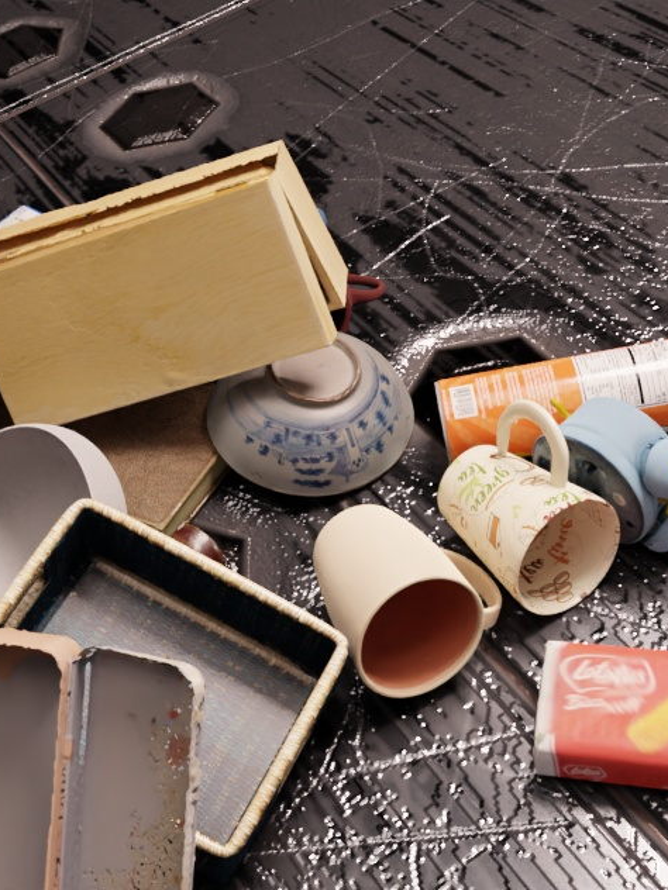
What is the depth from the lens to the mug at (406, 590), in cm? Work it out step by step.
Edges: (313, 545), (475, 652)
Real span across the view ≈ 11.9 cm
Span in the image = sqrt((475 - 313)^2 + (652 - 545)^2) = 194 px
Focal length ≈ 1290 px
Depth = focal length * real span / span in the image = 1290 * 11.9 / 194 = 79.1 cm
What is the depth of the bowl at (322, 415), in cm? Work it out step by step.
Edges: (222, 458), (406, 385)
Real span across the view ≈ 14.1 cm
Span in the image = sqrt((406 - 222)^2 + (458 - 385)^2) = 198 px
Depth = focal length * real span / span in the image = 1290 * 14.1 / 198 = 91.9 cm
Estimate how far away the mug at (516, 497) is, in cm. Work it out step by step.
Edges: (471, 446), (592, 592)
Real span across the view ≈ 11.8 cm
Span in the image = sqrt((592 - 471)^2 + (592 - 446)^2) = 190 px
Depth = focal length * real span / span in the image = 1290 * 11.8 / 190 = 80.1 cm
